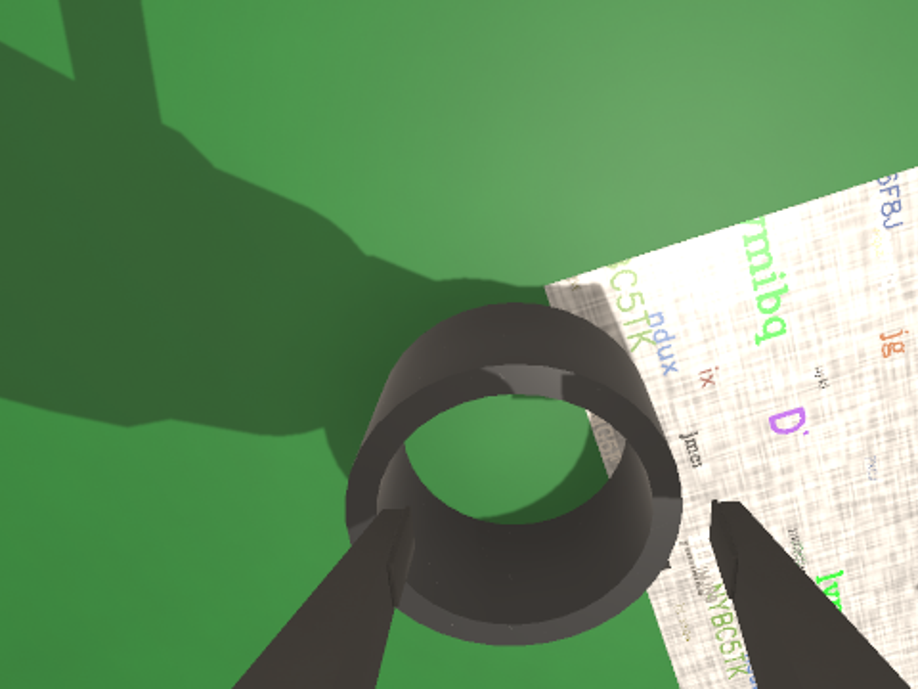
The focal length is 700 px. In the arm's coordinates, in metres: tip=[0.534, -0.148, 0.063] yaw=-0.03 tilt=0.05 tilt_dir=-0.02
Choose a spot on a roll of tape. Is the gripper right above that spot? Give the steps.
Roll of tape: at (530, 559)
Spot straight below the gripper: (550, 409)
Gap right in the image: about -0.009 m
Gap up in the image: about -0.045 m
Image right, in the arm's axes = (cos(yaw), sin(yaw)) = (cos(-0.03), sin(-0.03)) = (1.000, -0.030)
Image up, in the arm's axes = (-sin(yaw), cos(yaw)) = (0.030, 1.000)
Move = gap right * image right + gap up * image up = -0.009 * (1.000, -0.030) + (-0.045) * (0.030, 1.000) = (-0.010, -0.045) m
Goal = tip + move = (0.534, -0.148) + (-0.010, -0.045) = (0.524, -0.193) m
Distance to move = sqrt((-0.010)^2 + (-0.045)^2) = 0.046 m
Lined up (within 0.02 m)? 0.046 >= 0.02, so no
